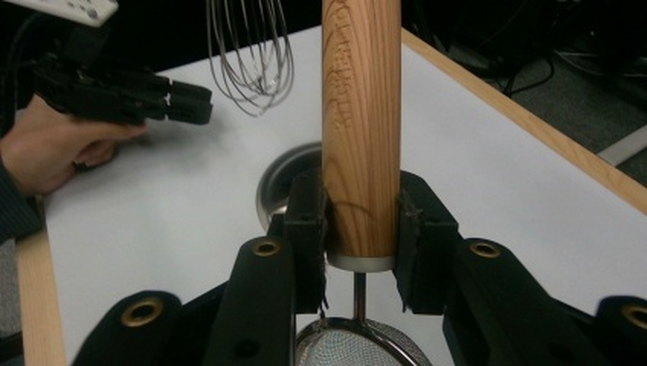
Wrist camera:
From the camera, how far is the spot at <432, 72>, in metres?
Roughly 0.465 metres.
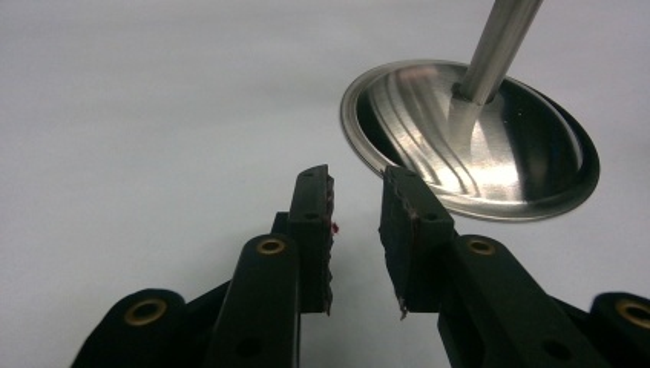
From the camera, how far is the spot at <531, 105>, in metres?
Roughly 0.199 metres.
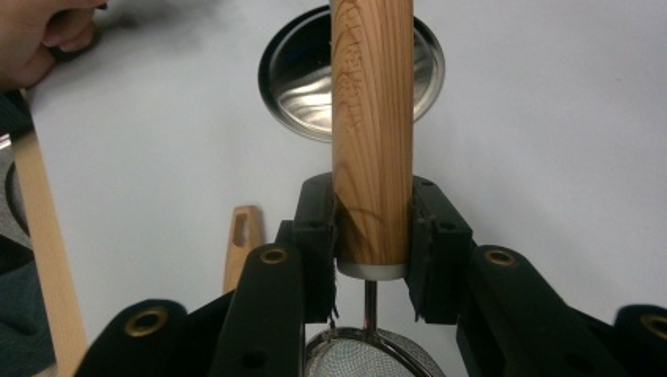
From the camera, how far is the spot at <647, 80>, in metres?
Roughly 0.244 metres.
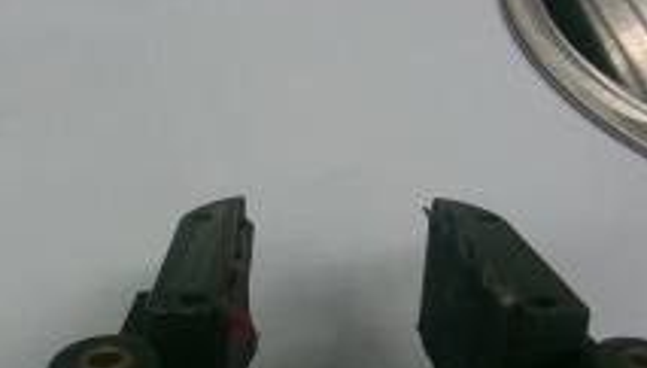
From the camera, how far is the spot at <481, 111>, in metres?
Roughly 0.159 metres.
